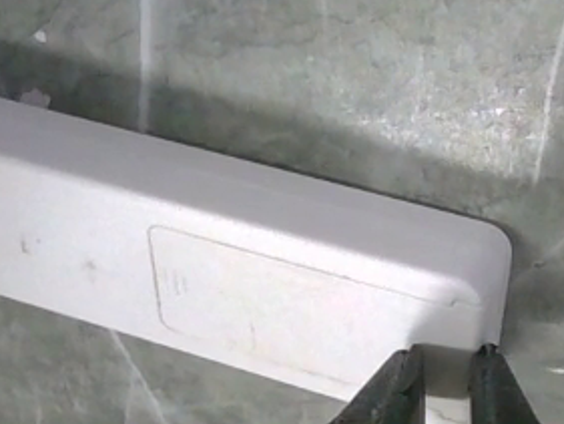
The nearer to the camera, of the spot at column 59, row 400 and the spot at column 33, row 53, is the spot at column 33, row 53.
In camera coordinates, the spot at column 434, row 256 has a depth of 140 millimetres.
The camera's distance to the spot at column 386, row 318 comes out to 145 millimetres.
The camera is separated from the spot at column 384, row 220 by 148 millimetres.
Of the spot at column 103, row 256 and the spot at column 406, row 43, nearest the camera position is the spot at column 406, row 43.
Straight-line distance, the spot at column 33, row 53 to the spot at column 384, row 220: 83 millimetres.
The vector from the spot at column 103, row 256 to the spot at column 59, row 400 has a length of 85 millimetres.
